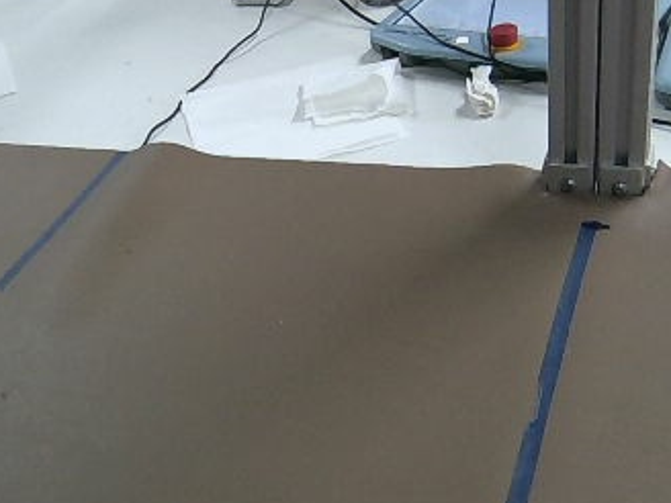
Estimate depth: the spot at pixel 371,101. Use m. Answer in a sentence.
Relative to the camera, the spot at pixel 371,101 sits at a depth of 1.028m.
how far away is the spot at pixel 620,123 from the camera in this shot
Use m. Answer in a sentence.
Judging by eye, the spot at pixel 620,123 is 0.625m from the camera.
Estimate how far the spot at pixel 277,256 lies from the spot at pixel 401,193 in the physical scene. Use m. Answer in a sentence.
distance from the spot at pixel 401,193 to the spot at pixel 277,256 is roughly 0.109m
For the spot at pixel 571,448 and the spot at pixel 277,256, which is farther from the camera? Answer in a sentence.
Out of the spot at pixel 571,448 and the spot at pixel 277,256, the one further from the camera is the spot at pixel 277,256.
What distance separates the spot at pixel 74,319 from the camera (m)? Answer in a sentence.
The camera is separated from the spot at pixel 74,319 by 0.643m.
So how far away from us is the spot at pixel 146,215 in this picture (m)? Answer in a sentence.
Along the camera's viewing axis, the spot at pixel 146,215 is 0.736m out.
